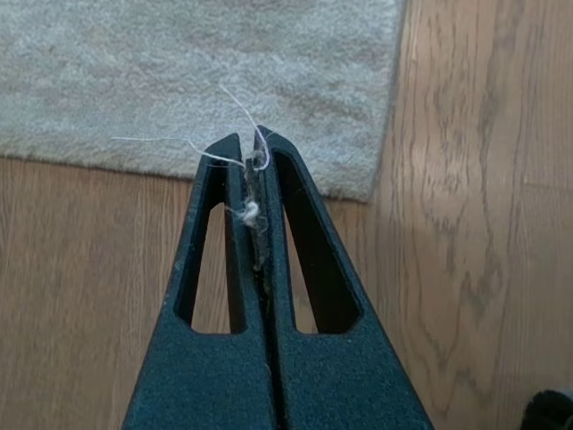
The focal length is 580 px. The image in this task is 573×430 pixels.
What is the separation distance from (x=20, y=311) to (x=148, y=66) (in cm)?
28.4

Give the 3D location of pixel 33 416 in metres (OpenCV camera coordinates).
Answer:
(-0.263, 0.209, 0.568)

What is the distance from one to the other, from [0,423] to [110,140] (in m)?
0.316

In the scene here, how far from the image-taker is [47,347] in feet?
1.860

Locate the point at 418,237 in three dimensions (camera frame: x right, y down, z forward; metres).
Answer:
(0.129, 0.022, 0.609)

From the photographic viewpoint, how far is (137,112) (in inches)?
21.93

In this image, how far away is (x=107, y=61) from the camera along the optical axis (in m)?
0.551

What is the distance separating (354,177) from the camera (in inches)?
22.99

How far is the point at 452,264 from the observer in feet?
2.017

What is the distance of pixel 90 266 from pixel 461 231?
0.379m

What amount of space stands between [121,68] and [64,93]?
0.207 ft

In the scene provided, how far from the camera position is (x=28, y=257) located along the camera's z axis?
22.04 inches

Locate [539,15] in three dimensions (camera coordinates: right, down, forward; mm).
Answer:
(251, -202, 612)

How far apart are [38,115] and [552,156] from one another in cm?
52.0

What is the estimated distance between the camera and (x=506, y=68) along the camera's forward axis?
0.611 meters

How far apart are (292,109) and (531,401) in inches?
14.64

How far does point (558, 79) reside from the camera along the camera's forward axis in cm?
61.8

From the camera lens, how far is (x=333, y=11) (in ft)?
1.898
